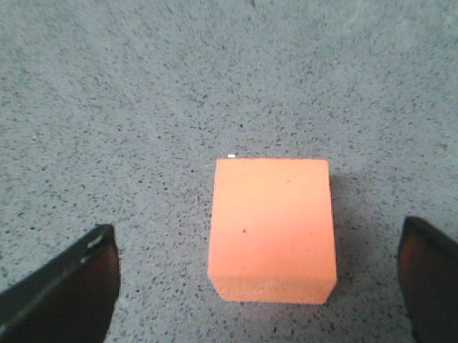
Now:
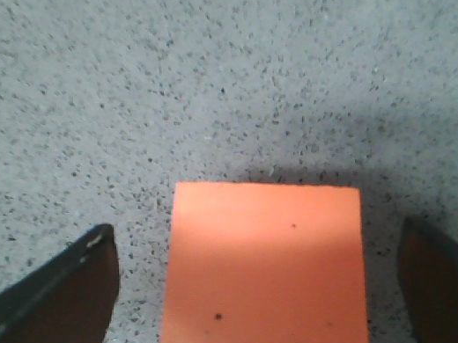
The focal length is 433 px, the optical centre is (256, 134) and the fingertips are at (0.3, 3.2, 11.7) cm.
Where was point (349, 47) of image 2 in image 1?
[327, 96]
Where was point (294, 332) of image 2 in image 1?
[290, 238]
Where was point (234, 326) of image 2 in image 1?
[254, 236]
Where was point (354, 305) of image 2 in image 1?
[325, 223]
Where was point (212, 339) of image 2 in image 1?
[241, 243]
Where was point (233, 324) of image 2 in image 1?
[253, 234]
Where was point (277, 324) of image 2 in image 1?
[280, 234]
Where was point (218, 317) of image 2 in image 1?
[244, 231]
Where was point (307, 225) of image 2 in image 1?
[296, 180]
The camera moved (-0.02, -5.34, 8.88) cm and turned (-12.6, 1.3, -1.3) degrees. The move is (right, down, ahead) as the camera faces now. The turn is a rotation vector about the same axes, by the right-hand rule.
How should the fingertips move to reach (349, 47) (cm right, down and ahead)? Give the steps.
Same point in image 1: (327, 96)
Lens distortion: small
Without the rotation = (327, 96) rotated by (12.6, -1.3, 1.3) degrees = (322, -2)
Parallax in y = -2 − 47 = -49 px
Pixels from centre = -2 − 134 = -136 px
Depth = (focal length × move down − pixels from centre × move ahead) ÷ parallax = (433 × (-5.34) − (-136) × 8.88) ÷ (-49) = (-2312.22 − (-1207.68)) ÷ (-49) = -1104.54 ÷ (-49) = 22.5 cm
Right of the camera = (x − centre x) × depth ÷ focal length = (349 − 256) × 22.5 ÷ 433 = 4.8 cm
Down from the camera = (y − centre y) × depth ÷ focal length = (47 − 134) × 22.5 ÷ 433 = -4.5 cm
From the fingertips = (right, down, depth) − fingertips = (4.8, -4.5, 22.5) − (0.3, 3.2, 11.7) = (4.5, -7.7, 10.8) cm
Between the fingers? no
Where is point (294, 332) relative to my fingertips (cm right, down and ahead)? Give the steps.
Same point in image 1: (290, 238)
Lens distortion: small
Without the rotation = (290, 238) rotated by (12.6, -1.3, 1.3) degrees = (278, 141)
Parallax in y = 141 − 332 = -191 px
Pixels from centre = 141 − 134 = 7 px
Depth = (focal length × move down − pixels from centre × move ahead) ÷ parallax = (433 × (-5.34) − 7 × 8.88) ÷ (-191) = (-2312.22 − 62.16) ÷ (-191) = -2374.38 ÷ (-191) = 12.4 cm
Right of the camera = (x − centre x) × depth ÷ focal length = (294 − 256) × 12.4 ÷ 433 = 1.1 cm
Down from the camera = (y − centre y) × depth ÷ focal length = (332 − 134) × 12.4 ÷ 433 = 5.7 cm
From the fingertips = (right, down, depth) − fingertips = (1.1, 5.7, 12.4) − (0.3, 3.2, 11.7) = (0.8, 2.5, 0.7) cm
Between the fingers? no
